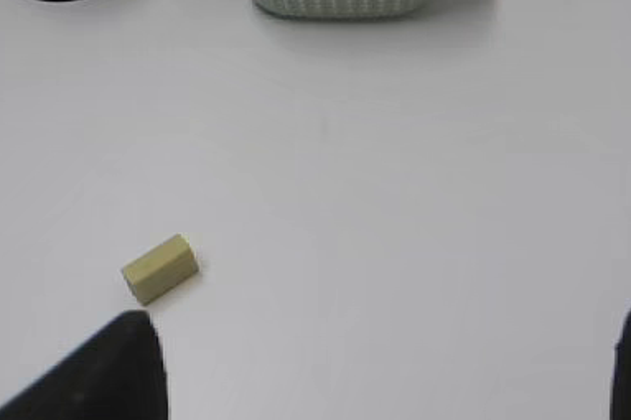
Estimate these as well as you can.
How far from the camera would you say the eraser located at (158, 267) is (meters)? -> Roughly 0.364 meters.
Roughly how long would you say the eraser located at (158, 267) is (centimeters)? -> Roughly 3.1 centimeters.
